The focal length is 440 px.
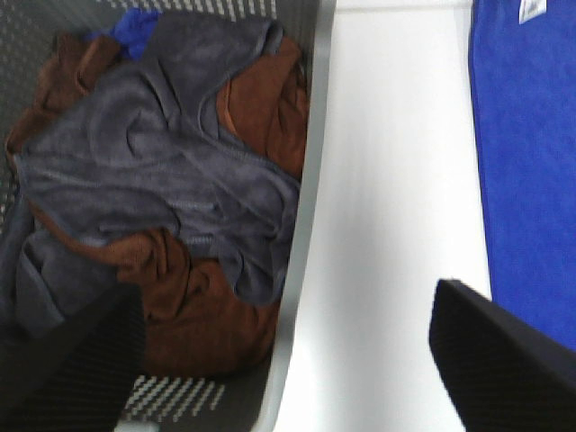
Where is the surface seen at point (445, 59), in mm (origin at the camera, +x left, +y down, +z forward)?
(-163, -140, 459)

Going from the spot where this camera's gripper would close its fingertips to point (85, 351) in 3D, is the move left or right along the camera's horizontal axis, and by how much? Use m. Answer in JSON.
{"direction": "left", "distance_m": 0.039}

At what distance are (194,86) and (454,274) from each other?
0.978 ft

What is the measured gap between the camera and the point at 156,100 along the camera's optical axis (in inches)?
15.29

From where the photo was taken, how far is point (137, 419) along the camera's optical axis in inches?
11.32

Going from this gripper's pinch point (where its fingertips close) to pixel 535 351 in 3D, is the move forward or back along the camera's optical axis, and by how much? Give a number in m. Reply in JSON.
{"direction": "back", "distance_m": 0.039}

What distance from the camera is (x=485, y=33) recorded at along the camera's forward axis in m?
0.46

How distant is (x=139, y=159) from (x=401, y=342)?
0.952 feet

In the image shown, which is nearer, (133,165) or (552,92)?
(133,165)

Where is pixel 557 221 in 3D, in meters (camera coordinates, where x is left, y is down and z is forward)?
(-0.259, 0.024, 0.428)

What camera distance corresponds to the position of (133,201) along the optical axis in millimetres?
388

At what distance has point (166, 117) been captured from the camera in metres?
0.39

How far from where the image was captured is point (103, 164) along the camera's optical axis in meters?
0.38

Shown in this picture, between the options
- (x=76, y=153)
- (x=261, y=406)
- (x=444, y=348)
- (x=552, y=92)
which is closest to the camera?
(x=444, y=348)

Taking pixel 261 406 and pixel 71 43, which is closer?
pixel 261 406

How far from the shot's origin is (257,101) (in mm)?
392

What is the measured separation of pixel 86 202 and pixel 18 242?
6.2 centimetres

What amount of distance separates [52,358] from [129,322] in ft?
0.10

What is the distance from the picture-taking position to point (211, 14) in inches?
16.74

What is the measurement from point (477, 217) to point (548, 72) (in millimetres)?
167

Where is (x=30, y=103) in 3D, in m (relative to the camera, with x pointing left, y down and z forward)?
(0.229, -0.083, 0.401)

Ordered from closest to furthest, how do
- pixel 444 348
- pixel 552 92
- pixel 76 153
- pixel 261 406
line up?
pixel 444 348
pixel 261 406
pixel 76 153
pixel 552 92

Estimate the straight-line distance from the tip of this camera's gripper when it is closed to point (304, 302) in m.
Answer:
0.31

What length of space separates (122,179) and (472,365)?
0.35 m

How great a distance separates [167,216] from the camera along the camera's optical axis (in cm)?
39.1

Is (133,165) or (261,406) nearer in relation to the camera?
(261,406)

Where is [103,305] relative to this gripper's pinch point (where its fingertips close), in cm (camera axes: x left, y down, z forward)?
(4.1, -0.7, -2.0)
